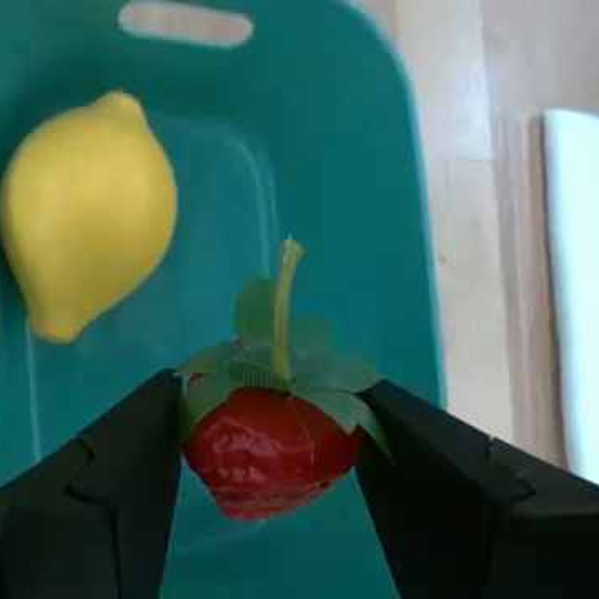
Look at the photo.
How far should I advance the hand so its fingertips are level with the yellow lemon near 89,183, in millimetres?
Looks like 24 millimetres.
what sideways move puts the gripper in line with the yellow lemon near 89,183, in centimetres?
Close to 3.9 centimetres left.
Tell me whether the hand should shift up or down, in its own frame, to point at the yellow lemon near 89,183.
You'd move up.
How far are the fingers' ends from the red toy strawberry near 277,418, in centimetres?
Distance is 2.8 centimetres.
